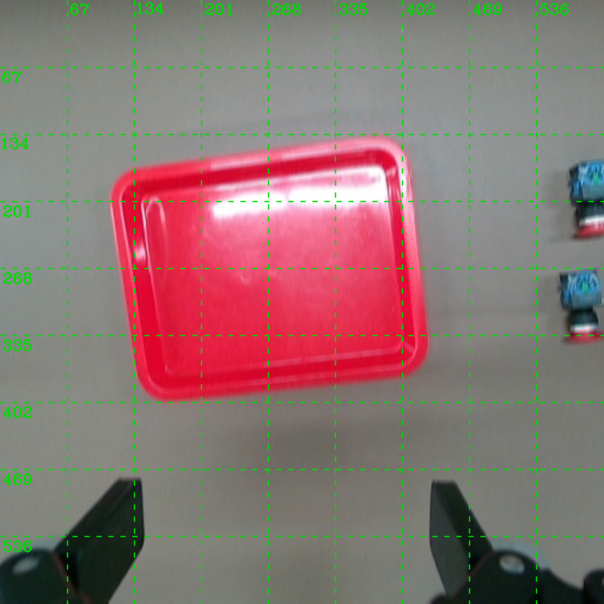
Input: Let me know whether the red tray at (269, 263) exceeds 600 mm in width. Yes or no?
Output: No.
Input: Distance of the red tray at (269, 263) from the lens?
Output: Looks like 567 mm.
